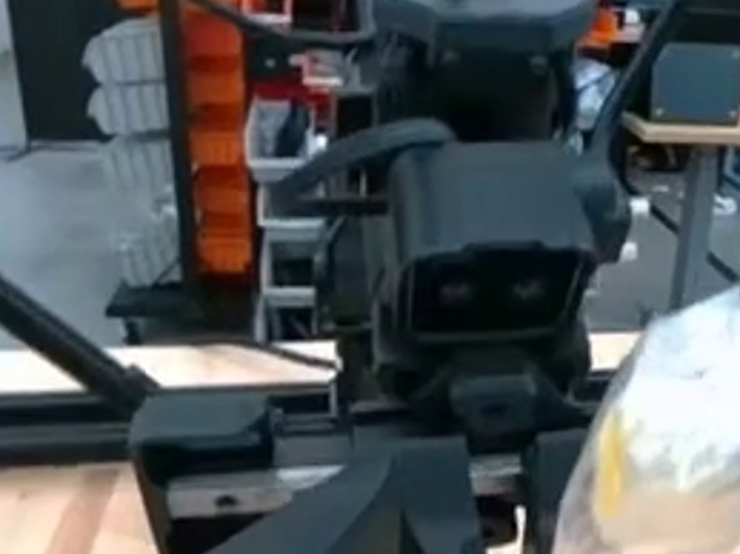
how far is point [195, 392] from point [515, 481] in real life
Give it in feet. around 0.3 feet
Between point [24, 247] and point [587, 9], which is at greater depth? point [24, 247]
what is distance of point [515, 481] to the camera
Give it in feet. around 0.8 feet
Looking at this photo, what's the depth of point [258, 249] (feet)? around 8.9 feet
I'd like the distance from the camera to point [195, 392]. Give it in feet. around 0.8 feet
